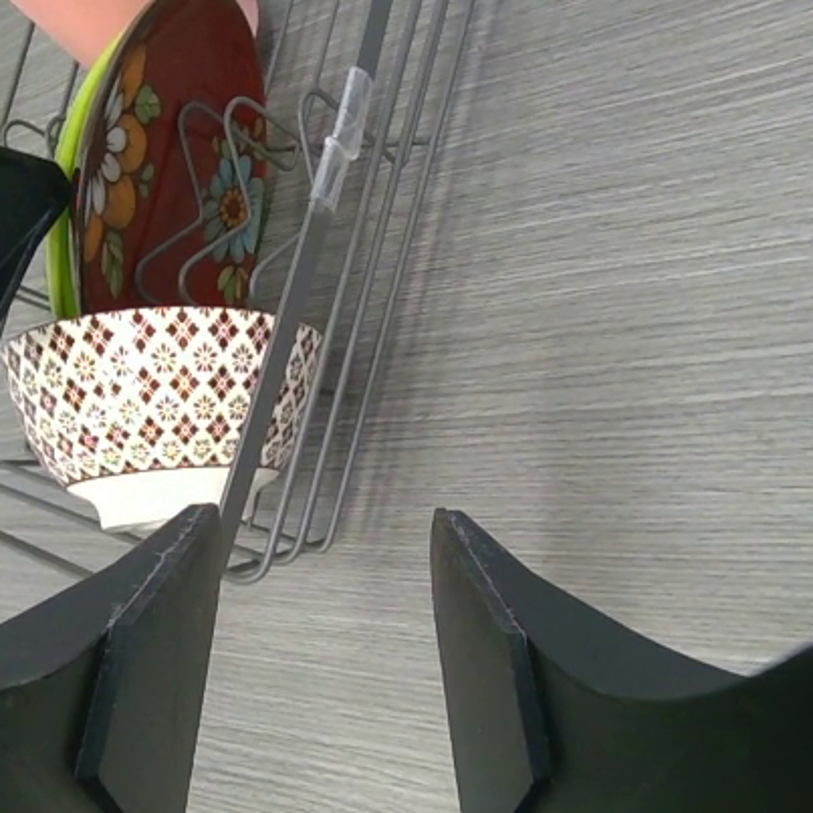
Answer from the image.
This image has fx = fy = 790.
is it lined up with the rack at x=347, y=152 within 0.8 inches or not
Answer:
Yes.
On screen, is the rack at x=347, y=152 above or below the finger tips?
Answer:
Above.
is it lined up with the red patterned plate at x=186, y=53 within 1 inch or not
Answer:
No.
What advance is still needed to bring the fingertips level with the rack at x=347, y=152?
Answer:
4.8 inches.
